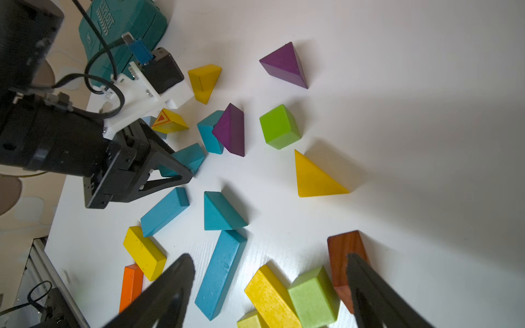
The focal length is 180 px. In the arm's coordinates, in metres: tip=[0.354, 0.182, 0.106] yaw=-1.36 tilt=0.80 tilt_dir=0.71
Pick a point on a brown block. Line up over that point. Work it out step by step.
Brown block: pixel (341, 256)
Spot straight below the gripper: (311, 236)
Error right in the image: about 0.027 m
Error up in the image: about -0.011 m
Image right, in the arm's axes = (cos(yaw), sin(yaw)) = (cos(-1.36), sin(-1.36)) = (0.209, -0.978)
Image up, in the arm's axes = (-sin(yaw), cos(yaw)) = (0.978, 0.209)
Move = error right * image right + error up * image up = 0.027 * (0.209, -0.978) + (-0.011) * (0.978, 0.209) = (-0.005, -0.029) m
New position = tip + move = (0.354, 0.182) + (-0.005, -0.029) = (0.349, 0.153) m
Distance to move = sqrt((-0.005)^2 + (-0.029)^2) = 0.029 m
Lined up before moving (within 0.02 m)? 0.029 >= 0.02, so no
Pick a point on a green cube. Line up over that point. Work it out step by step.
Green cube: pixel (279, 126)
Spot straight below the gripper: (311, 236)
Error right in the image: about -0.020 m
Error up in the image: about 0.099 m
Image right, in the arm's axes = (cos(yaw), sin(yaw)) = (cos(-1.36), sin(-1.36)) = (0.209, -0.978)
Image up, in the arm's axes = (-sin(yaw), cos(yaw)) = (0.978, 0.209)
Move = error right * image right + error up * image up = -0.020 * (0.209, -0.978) + 0.099 * (0.978, 0.209) = (0.093, 0.040) m
New position = tip + move = (0.354, 0.182) + (0.093, 0.040) = (0.447, 0.222) m
Distance to move = sqrt(0.093^2 + 0.040^2) = 0.101 m
Lined up before moving (within 0.02 m)? 0.101 >= 0.02, so no
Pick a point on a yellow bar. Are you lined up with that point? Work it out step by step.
Yellow bar: pixel (270, 295)
Spot straight below the gripper: (311, 236)
Error right in the image: about -0.040 m
Error up in the image: about -0.053 m
Image right, in the arm's axes = (cos(yaw), sin(yaw)) = (cos(-1.36), sin(-1.36)) = (0.209, -0.978)
Image up, in the arm's axes = (-sin(yaw), cos(yaw)) = (0.978, 0.209)
Move = error right * image right + error up * image up = -0.040 * (0.209, -0.978) + (-0.053) * (0.978, 0.209) = (-0.060, 0.028) m
New position = tip + move = (0.354, 0.182) + (-0.060, 0.028) = (0.294, 0.210) m
Distance to move = sqrt((-0.060)^2 + 0.028^2) = 0.066 m
Lined up (within 0.02 m)? 0.066 >= 0.02, so no
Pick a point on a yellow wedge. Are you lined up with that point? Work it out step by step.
Yellow wedge: pixel (315, 175)
Spot straight below the gripper: (311, 236)
Error right in the image: about 0.013 m
Error up in the image: about 0.052 m
Image right, in the arm's axes = (cos(yaw), sin(yaw)) = (cos(-1.36), sin(-1.36)) = (0.209, -0.978)
Image up, in the arm's axes = (-sin(yaw), cos(yaw)) = (0.978, 0.209)
Move = error right * image right + error up * image up = 0.013 * (0.209, -0.978) + 0.052 * (0.978, 0.209) = (0.054, -0.002) m
New position = tip + move = (0.354, 0.182) + (0.054, -0.002) = (0.408, 0.180) m
Distance to move = sqrt(0.054^2 + (-0.002)^2) = 0.054 m
Lined up (within 0.02 m)? 0.054 >= 0.02, so no
